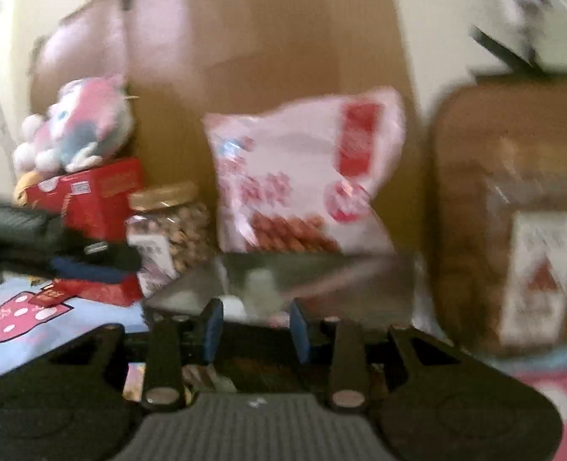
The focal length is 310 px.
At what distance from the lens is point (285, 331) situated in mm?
161

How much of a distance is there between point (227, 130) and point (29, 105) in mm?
595

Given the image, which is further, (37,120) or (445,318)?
(37,120)

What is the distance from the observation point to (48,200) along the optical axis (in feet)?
1.210

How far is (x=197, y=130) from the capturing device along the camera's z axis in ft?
1.338

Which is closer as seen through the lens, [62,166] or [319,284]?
[319,284]

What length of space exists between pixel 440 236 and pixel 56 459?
376mm

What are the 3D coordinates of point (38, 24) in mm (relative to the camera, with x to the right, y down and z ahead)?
(-580, -511, 458)

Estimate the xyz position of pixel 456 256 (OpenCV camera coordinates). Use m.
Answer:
(0.203, 0.030, 0.327)

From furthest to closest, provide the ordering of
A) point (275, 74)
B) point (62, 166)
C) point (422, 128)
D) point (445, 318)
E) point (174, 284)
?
point (62, 166) → point (275, 74) → point (422, 128) → point (445, 318) → point (174, 284)

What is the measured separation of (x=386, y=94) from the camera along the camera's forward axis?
31.0 centimetres

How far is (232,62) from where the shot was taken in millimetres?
360

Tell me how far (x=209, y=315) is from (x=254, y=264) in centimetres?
17.1

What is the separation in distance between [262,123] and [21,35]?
2.579ft

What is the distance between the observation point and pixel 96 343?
2.76 inches

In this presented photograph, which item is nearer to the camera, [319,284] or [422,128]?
[319,284]

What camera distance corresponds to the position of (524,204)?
164mm

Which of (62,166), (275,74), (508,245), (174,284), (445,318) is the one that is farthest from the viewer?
(62,166)

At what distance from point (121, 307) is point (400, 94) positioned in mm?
443

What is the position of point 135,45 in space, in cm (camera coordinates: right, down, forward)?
(-23.0, -29.8, 39.8)

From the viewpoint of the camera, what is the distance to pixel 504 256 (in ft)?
0.590

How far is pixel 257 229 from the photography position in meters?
0.330

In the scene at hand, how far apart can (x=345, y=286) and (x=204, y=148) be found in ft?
0.957
